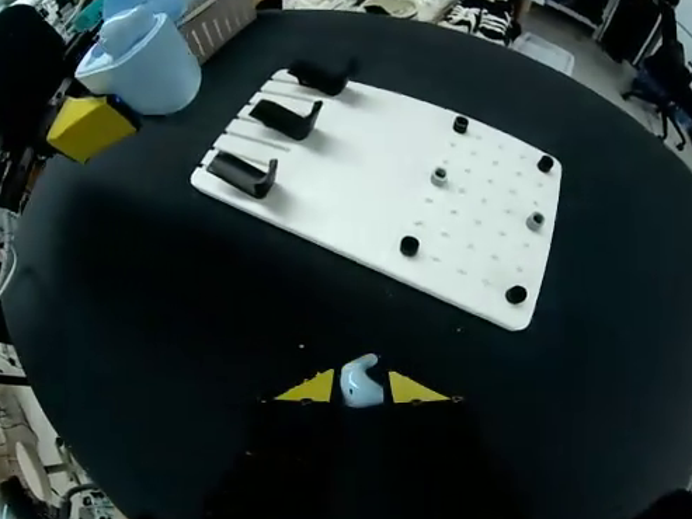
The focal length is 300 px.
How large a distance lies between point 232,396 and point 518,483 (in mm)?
223

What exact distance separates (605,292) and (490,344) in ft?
0.395

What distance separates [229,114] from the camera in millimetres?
268

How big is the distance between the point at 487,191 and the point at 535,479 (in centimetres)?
22.9

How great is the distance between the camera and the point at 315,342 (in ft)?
0.633

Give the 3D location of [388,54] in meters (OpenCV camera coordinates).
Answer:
(0.044, -0.232, 0.273)

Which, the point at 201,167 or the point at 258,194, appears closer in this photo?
the point at 258,194

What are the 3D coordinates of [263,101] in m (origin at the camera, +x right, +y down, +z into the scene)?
(-0.072, -0.133, 0.219)

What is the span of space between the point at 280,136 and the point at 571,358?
299 millimetres

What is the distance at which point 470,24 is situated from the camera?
56.4 centimetres

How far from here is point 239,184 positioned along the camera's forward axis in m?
0.202

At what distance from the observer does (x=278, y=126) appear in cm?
21.9

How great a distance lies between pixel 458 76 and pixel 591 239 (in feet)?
0.689

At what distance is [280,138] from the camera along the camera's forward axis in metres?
0.237

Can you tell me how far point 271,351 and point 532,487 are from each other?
22.6 centimetres

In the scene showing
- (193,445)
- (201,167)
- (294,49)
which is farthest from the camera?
(294,49)

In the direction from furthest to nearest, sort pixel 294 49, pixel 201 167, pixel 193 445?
pixel 294 49, pixel 201 167, pixel 193 445

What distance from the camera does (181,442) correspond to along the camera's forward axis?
0.178 m

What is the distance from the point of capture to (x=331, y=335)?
0.193 meters

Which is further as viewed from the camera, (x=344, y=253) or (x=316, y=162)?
(x=316, y=162)

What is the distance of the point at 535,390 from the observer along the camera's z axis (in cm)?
16.4

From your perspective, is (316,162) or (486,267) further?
(316,162)

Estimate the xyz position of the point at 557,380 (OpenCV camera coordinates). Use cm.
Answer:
(15.4, 9.0, 16.3)
